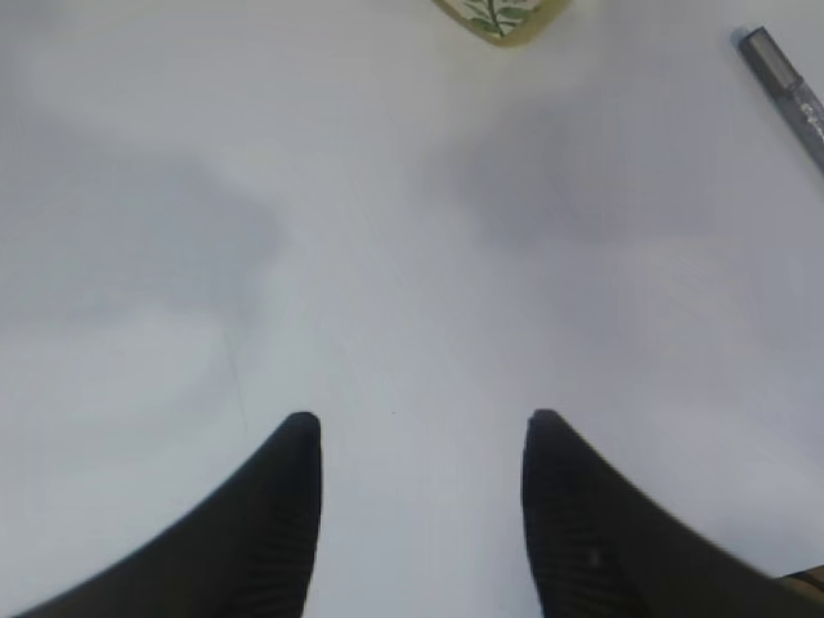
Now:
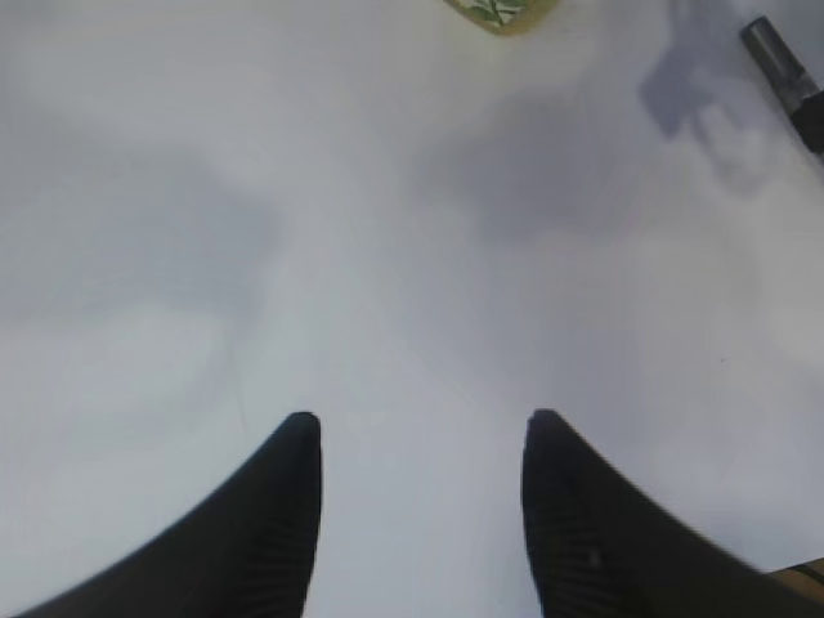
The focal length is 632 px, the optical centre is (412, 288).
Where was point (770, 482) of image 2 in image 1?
[771, 486]
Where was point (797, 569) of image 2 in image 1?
[799, 577]
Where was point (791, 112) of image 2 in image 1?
[790, 122]
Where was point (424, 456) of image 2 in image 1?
[427, 459]
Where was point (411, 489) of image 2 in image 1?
[414, 492]
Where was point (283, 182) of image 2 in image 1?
[290, 188]
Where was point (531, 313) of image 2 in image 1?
[532, 318]
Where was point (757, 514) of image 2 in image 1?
[759, 518]
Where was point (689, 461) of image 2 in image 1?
[690, 465]
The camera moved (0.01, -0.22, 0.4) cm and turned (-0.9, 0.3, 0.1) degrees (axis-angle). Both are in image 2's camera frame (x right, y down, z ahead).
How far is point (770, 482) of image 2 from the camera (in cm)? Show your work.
Same point in image 1: (771, 486)
Lens distortion: small
Without the rotation = (771, 486) rotated by (0.9, -0.3, -0.1) degrees = (765, 474)
Parallax in y = 474 - 482 = -8 px, too small to triangulate
Depth ≈ 29.3 cm
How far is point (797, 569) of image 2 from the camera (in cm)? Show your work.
Same point in image 1: (799, 577)
Lens distortion: small
Without the rotation = (799, 577) rotated by (0.9, -0.3, -0.1) degrees = (792, 564)
Parallax in x = 792 - 797 = -5 px, too small to triangulate
Depth ≈ 30.1 cm
